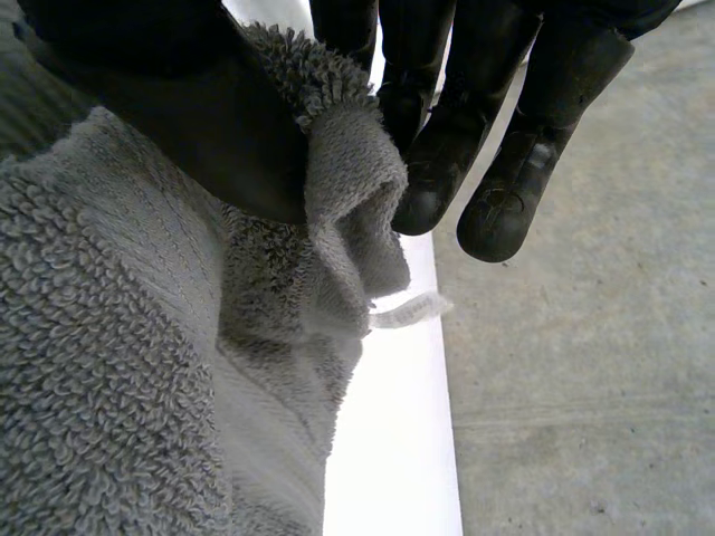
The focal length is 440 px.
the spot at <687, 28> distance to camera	26.0 inches
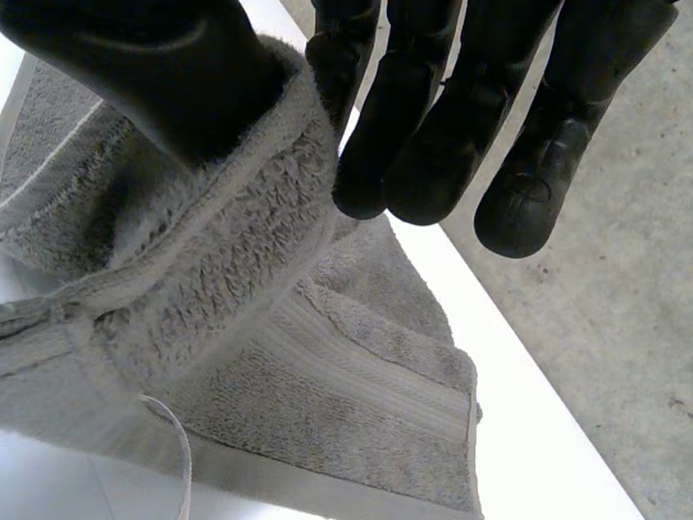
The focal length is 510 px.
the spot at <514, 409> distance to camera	20.9 inches
